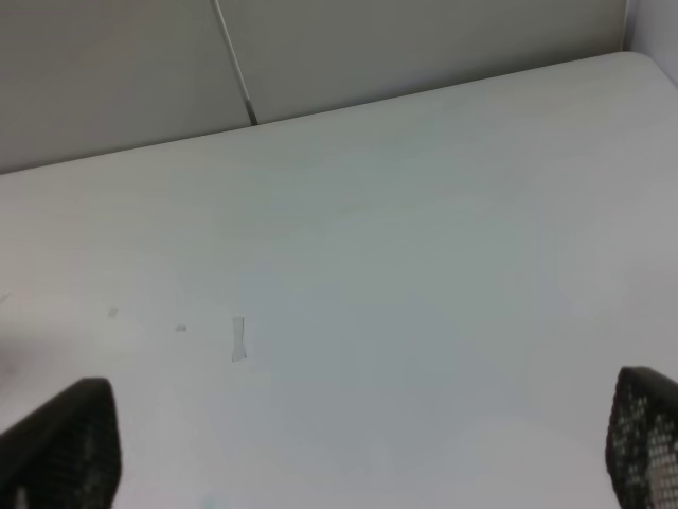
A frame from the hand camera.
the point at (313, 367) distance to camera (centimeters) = 45.4
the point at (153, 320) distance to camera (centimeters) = 51.9
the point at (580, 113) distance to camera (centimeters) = 59.8
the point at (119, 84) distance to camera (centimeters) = 66.9
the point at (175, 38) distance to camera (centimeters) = 63.8
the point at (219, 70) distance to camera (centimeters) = 66.5
